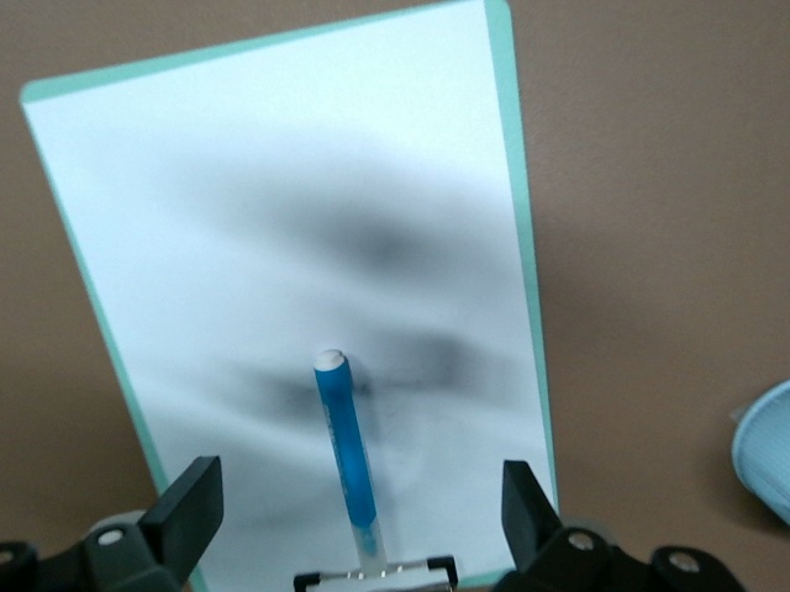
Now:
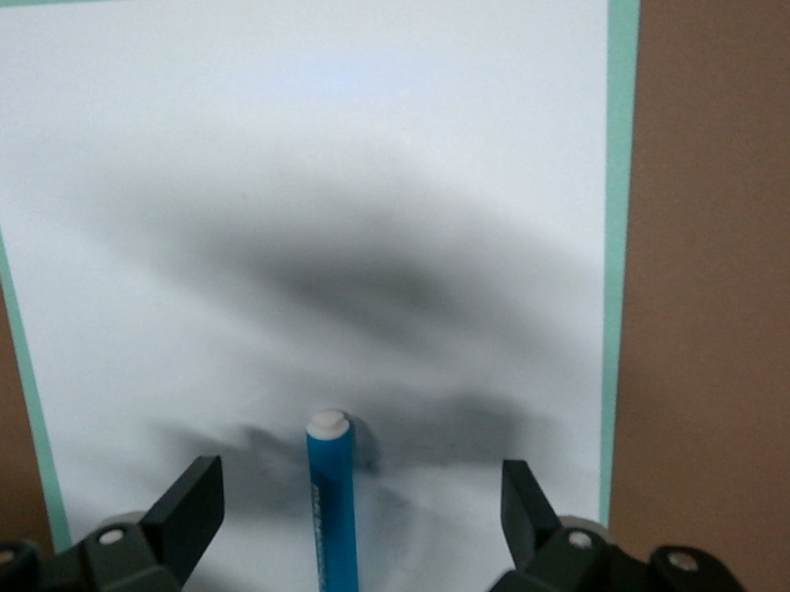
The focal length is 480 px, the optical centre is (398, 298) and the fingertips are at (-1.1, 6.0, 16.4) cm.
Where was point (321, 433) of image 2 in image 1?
[324, 366]
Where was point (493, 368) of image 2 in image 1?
[449, 308]
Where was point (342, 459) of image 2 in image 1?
[343, 385]
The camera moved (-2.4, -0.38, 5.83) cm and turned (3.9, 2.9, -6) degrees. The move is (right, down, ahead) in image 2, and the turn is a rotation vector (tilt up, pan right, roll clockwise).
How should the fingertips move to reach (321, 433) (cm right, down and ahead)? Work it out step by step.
Same point in image 1: (324, 366)
Lens distortion: small
Without the rotation = (324, 366) rotated by (-3.9, -2.9, 6) degrees = (289, 391)
Parallax in y = 391 - 433 = -42 px
Pixels from centre = 391 - 298 = 93 px
Depth = (focal length × move down - pixels from centre × move ahead) / parallax = (480 × (-0.38) - 93 × 5.83) / (-42) = (-182.4 - 542.19) / (-42) = -724.59 / (-42) = 17.3 cm
Right of the camera = (x - centre x) × depth / focal length = (321 - 398) × 17.3 / 480 = -2.8 cm
Down from the camera = (y - centre y) × depth / focal length = (433 - 298) × 17.3 / 480 = 4.9 cm
From the fingertips = (right, down, depth) - fingertips = (-2.8, 4.9, 17.3) - (-1.1, 6.0, 16.4) = (-1.7, -1.1, 0.9) cm
Would closing now pinch that exact spot? maybe
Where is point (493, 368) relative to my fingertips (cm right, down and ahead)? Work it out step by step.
Same point in image 1: (449, 308)
Lens distortion: small
Without the rotation = (449, 308) rotated by (-3.9, -2.9, 6) degrees = (422, 345)
Parallax in x = 422 - 493 = -71 px
Pixels from centre = 422 - 398 = 24 px
Depth = (focal length × move right - pixels from centre × move ahead) / parallax = (480 × (-2.4) - 24 × 5.83) / (-71) = (-1152 - 139.92) / (-71) = -1291.92 / (-71) = 18.2 cm
Right of the camera = (x - centre x) × depth / focal length = (493 - 398) × 18.2 / 480 = 3.6 cm
Down from the camera = (y - centre y) × depth / focal length = (368 - 298) × 18.2 / 480 = 2.7 cm
From the fingertips = (right, down, depth) - fingertips = (3.6, 2.7, 18.2) - (-1.1, 6.0, 16.4) = (4.7, -3.3, 1.8) cm
Would closing now pinch that exact spot? no
